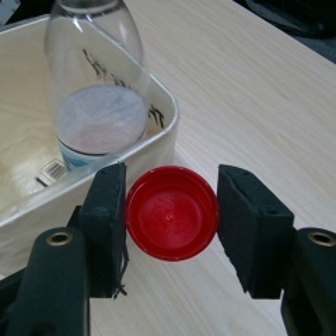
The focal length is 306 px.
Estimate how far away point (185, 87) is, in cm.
41.3
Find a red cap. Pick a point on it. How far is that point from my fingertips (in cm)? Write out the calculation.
Where the fingertips would meet: at (169, 185), depth ≈ 11.2 cm
Red cap: at (171, 212), depth ≈ 9.5 cm
Ahead = object depth - fingertip depth = 9.5 - 11.2 = -1.7 cm
Right of the fingertips ≈ -0.1 cm
Down from the fingertips ≈ 0.7 cm
Straight-line distance = √(ahead² + right² + down²) = √((-1.7)² + (-0.1)² + 0.7²) = 1.8 cm
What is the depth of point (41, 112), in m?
0.301
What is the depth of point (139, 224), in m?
0.094
